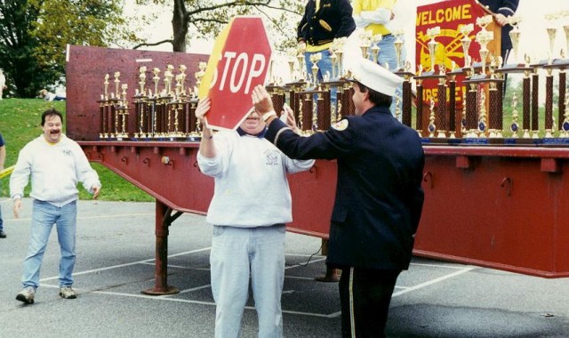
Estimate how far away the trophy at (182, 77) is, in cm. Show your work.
Edge pixels: (182, 64), (180, 93)
True span ≈ 28.5 cm
Span in the image = √((182 - 180)² + (93 - 64)²) = 29 px
Focal length ≈ 820 px
Distance = focal length × true span / span in the image = 820 × 28.5 / 29 = 805.9 cm
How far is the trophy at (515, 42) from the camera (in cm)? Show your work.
Edge pixels: (515, 15), (515, 63)
True span ≈ 25.9 cm
Span in the image = 63 - 15 = 48 px
Distance = focal length × true span / span in the image = 820 × 25.9 / 48 = 442.5 cm
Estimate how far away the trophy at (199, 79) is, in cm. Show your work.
Edge pixels: (206, 62), (196, 94)
True span ≈ 30.5 cm
Span in the image = √((206 - 196)² + (94 - 62)²) = 34 px
Distance = focal length × true span / span in the image = 820 × 30.5 / 34 = 735.6 cm
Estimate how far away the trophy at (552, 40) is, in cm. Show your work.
Edge pixels: (550, 12), (553, 59)
True span ≈ 24.1 cm
Span in the image = √((553 - 550)² + (59 - 12)²) = 47 px
Distance = focal length × true span / span in the image = 820 × 24.1 / 47 = 420.5 cm
